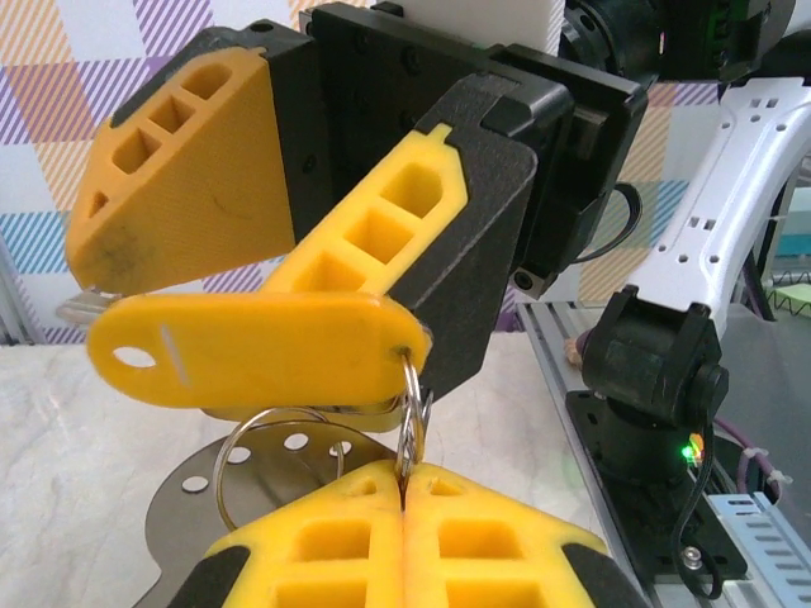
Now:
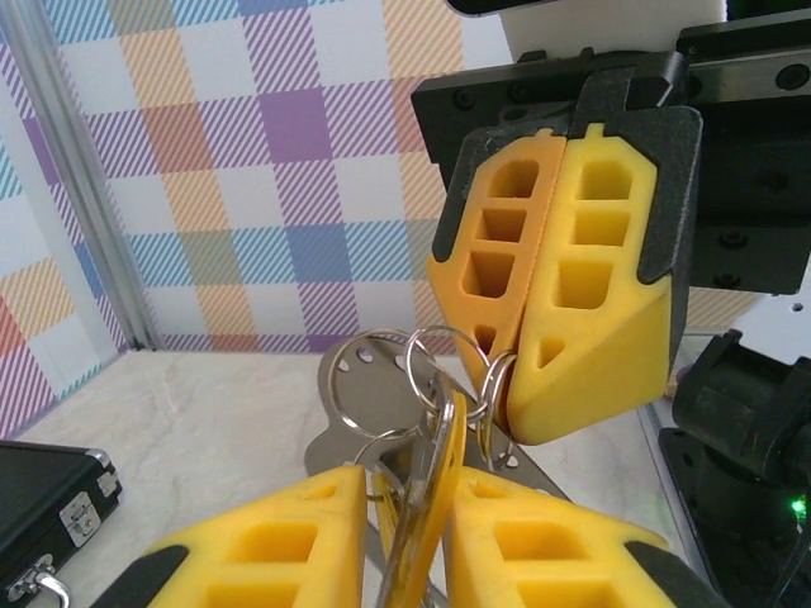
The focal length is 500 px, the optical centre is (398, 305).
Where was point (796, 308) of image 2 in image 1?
[682, 259]
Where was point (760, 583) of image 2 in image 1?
[657, 522]
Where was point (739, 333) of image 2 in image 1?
[635, 288]
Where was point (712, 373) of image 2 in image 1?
[612, 326]
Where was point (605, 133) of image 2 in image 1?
moved
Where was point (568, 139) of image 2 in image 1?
moved
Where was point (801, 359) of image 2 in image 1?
[693, 304]
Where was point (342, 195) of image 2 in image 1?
hidden
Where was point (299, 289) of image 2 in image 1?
hidden
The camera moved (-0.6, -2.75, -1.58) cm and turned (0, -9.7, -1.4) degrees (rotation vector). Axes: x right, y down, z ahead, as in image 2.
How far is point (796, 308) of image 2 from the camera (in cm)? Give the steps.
Match in image 1: (682, 259)
Lens distortion: small
With the camera's turn undone = (682, 259) rotated by (0, 9.7, 1.4) degrees = (808, 262)
Disparity in y = 262 - 308 = -46 px
Pixels from centre = 262 - 305 = -43 px
Depth = (focal length × move down - pixels from centre × move ahead) / disparity = (500 × (-2.75) - (-43) × (-1.58)) / (-46) = (-1375 - 67.94) / (-46) = -1442.94 / (-46) = 31.4 cm
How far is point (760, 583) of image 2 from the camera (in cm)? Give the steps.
Match in image 1: (657, 522)
Lens distortion: small
With the camera's turn undone = (657, 522) rotated by (0, 9.7, 1.4) degrees = (770, 554)
Disparity in y = 554 - 583 = -29 px
Pixels from centre = 554 - 305 = 249 px
Depth = (focal length × move down - pixels from centre × move ahead) / disparity = (500 × (-2.75) - 249 × (-1.58)) / (-29) = (-1375 - (-393.42)) / (-29) = -981.58 / (-29) = 33.8 cm
